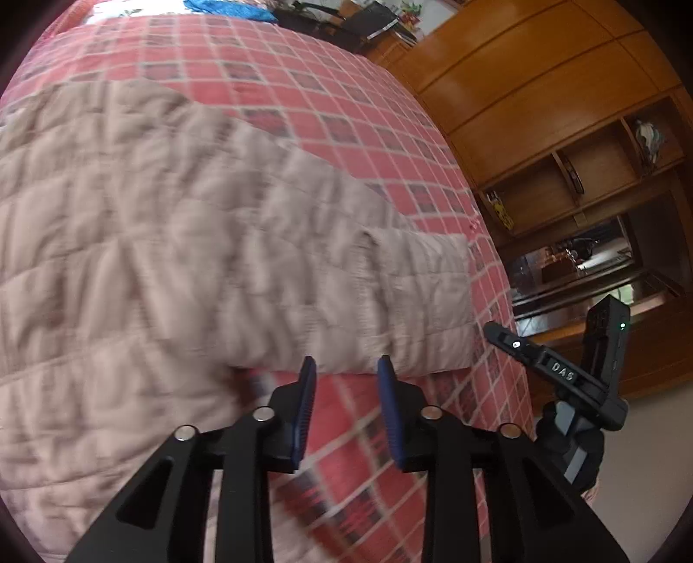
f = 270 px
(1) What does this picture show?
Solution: A pale beige quilted garment is spread out on a red checked cover, with black gripper jaws in front and wooden furniture to the right.
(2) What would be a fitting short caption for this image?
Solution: Gripper over a beige puffy coat
(3) I need to know which is nearer the camera, the bed at <346, 112> or pixel <290, 314>.
Solution: pixel <290, 314>
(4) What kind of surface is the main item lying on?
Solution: a red checked bedspread
(5) Give me the range from the camera to the big tan puffy coat at <151, 241>. Roughly is fine. Write numbers in words.
Solution: twelve centimetres
(6) How far away does pixel <166, 267> sit from the point where this was shot? Roughly is fine. Write numbers in words.
Solution: twelve centimetres
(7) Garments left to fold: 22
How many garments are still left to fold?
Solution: There are 22 garments left to fold.
